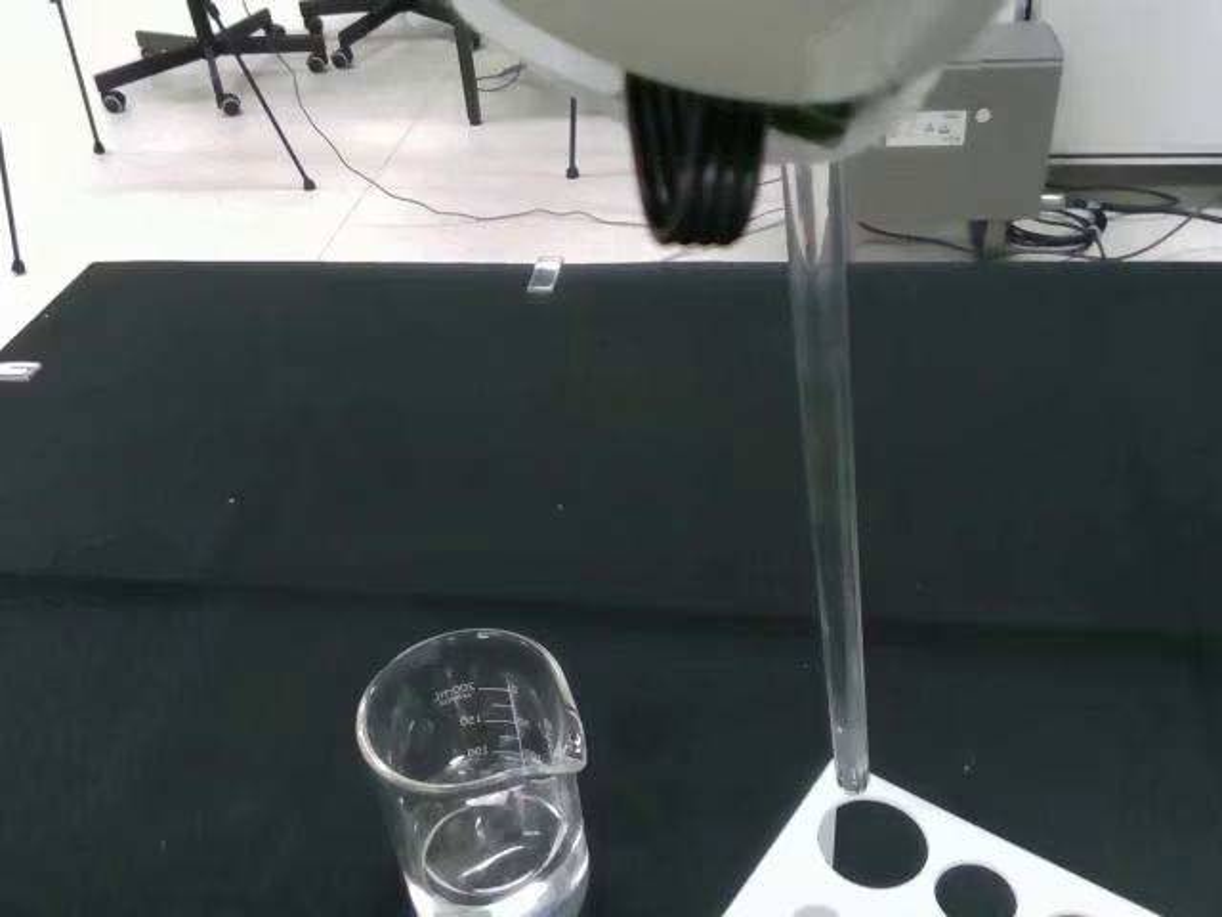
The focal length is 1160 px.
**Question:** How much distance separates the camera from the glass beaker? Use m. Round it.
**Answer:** roughly 0.42 metres

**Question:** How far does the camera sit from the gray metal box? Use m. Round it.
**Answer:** roughly 2.10 metres

